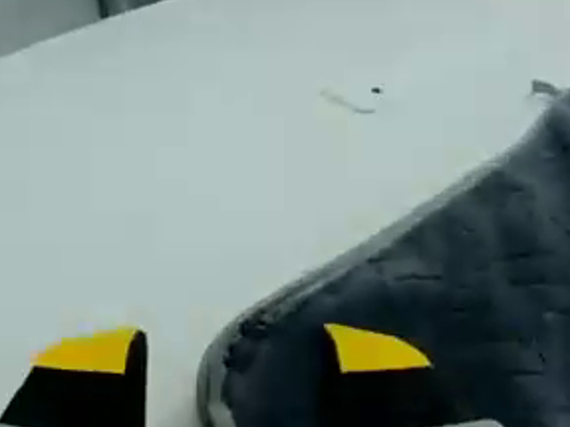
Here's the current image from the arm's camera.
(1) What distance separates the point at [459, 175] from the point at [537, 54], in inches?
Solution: approx 10.2 inches
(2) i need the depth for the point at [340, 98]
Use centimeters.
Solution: 34.0 centimeters from the camera.
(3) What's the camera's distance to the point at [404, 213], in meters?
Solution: Maybe 0.232 meters.
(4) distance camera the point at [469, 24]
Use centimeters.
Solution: Close to 45.8 centimeters.
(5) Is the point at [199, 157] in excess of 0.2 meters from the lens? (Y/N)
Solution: Y
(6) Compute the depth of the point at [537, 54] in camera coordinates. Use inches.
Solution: It's 15.0 inches away.
